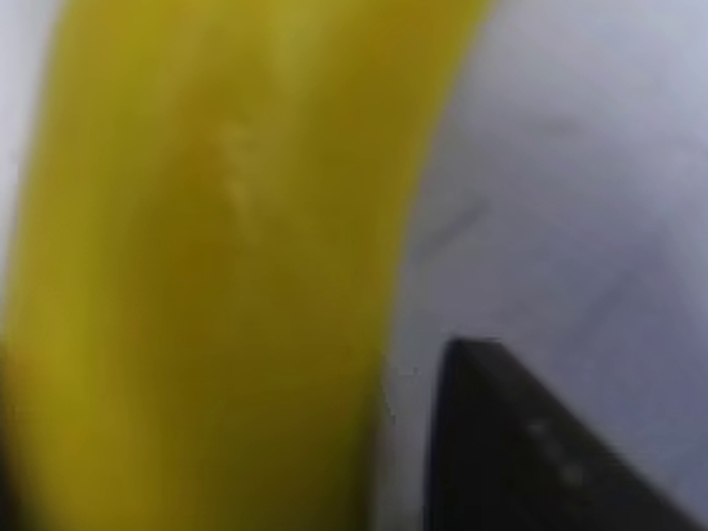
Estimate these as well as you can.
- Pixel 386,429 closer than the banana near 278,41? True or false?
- false
